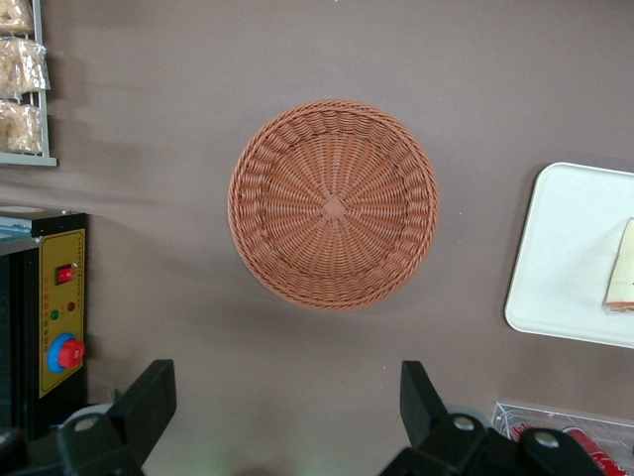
Where in the image can you see any tray? [565, 258]
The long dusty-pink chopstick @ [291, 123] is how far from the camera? I don't see the long dusty-pink chopstick anywhere in the frame.
